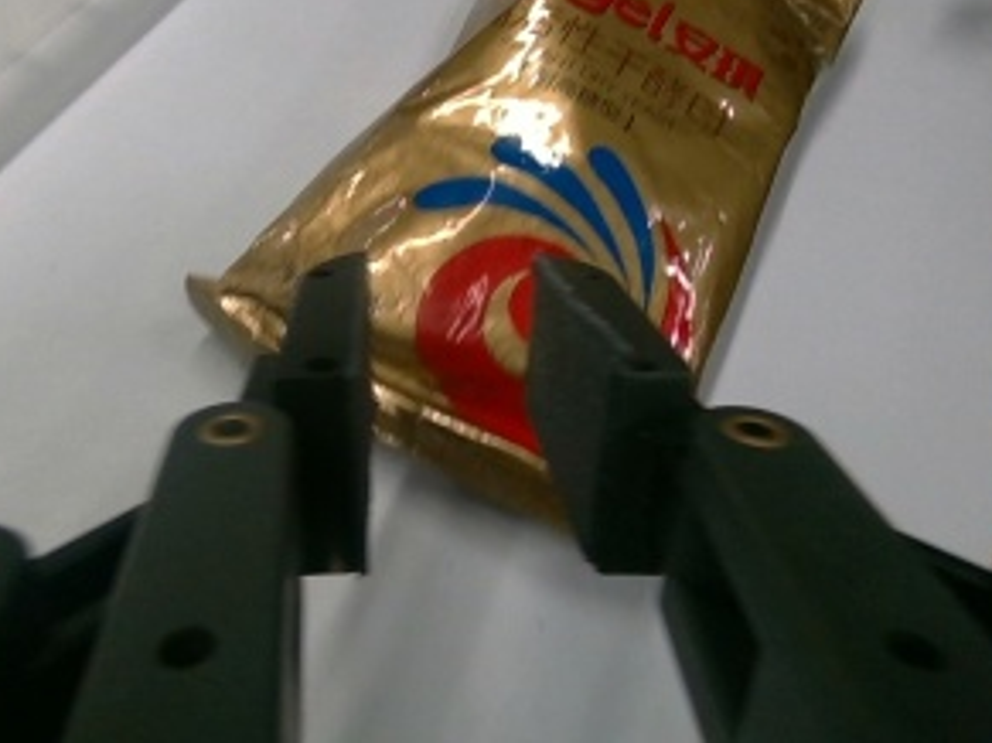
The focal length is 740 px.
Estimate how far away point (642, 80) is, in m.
0.158
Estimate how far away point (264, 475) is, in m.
0.067
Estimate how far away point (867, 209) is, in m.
0.181
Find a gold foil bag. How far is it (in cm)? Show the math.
Pixel: (584, 141)
Opposite edges: (463, 41), (730, 290)
Apparent size = √((730 − 463)² + (290 − 41)²) = 365 px
Actual size ≈ 7.9 cm
Distance = focal length × actual size / apparent size = 740 × 7.9 / 365 = 16.0 cm
